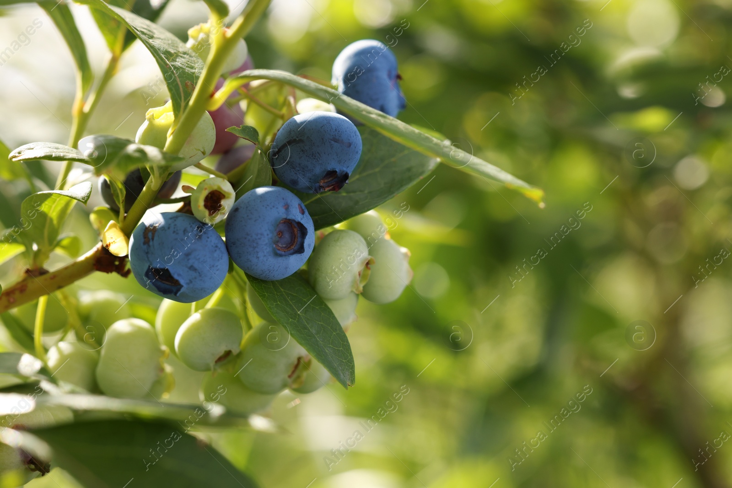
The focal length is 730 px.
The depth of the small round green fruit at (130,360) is 0.13 m.
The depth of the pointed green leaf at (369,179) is 0.13 m.
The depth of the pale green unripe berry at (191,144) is 0.11 m.
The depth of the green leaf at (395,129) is 0.10 m.
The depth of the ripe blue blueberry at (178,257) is 0.10 m.
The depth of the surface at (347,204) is 0.12 m.
